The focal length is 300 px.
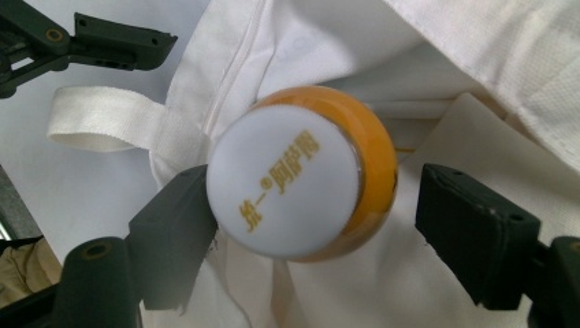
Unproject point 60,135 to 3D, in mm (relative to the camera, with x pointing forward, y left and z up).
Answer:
(147, 114, 14)

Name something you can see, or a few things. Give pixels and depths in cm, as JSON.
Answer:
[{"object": "bottle", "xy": [285, 181], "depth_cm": 5.4}]

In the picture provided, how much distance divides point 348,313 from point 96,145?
7.11 inches

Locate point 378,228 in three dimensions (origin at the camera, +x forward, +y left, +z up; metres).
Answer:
(0.090, -0.027, -0.020)

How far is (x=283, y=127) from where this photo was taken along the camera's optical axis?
0.054 meters

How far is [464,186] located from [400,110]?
10.8 cm

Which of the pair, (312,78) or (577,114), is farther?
(312,78)

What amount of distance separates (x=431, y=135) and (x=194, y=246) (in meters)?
0.154

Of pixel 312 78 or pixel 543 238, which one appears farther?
pixel 312 78

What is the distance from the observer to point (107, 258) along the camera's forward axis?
2.38 inches

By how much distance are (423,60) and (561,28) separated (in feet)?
0.308

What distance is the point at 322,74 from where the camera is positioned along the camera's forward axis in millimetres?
152

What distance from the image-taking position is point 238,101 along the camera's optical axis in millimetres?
160

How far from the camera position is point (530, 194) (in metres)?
0.112

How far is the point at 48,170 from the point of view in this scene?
0.837 ft

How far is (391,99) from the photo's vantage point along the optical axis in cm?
17.8

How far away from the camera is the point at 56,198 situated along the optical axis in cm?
25.4

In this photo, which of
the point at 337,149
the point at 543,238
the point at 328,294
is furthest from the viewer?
the point at 328,294
